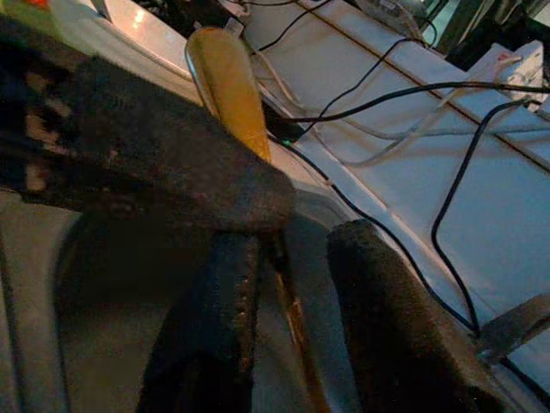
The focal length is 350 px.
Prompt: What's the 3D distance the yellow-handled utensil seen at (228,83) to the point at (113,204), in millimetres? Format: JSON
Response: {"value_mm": 47}

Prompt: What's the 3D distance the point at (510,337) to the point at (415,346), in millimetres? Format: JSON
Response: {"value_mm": 366}

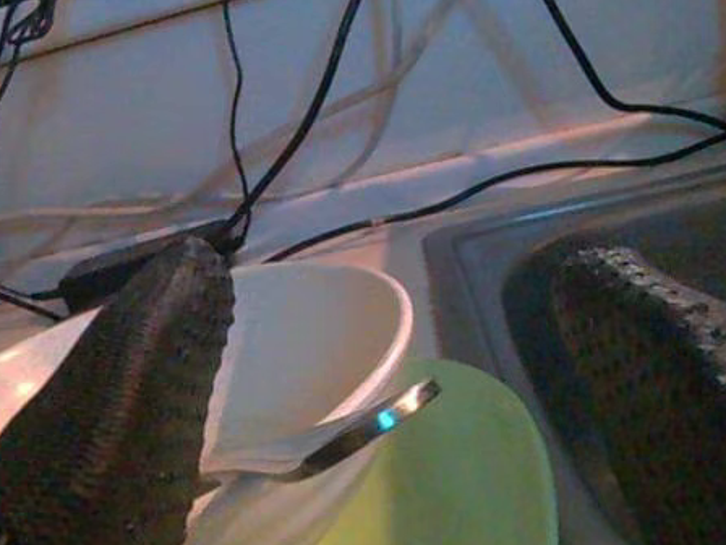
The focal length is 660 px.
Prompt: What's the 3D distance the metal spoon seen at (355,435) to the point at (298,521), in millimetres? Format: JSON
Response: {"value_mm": 38}

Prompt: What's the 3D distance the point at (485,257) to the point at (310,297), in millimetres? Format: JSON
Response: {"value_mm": 201}

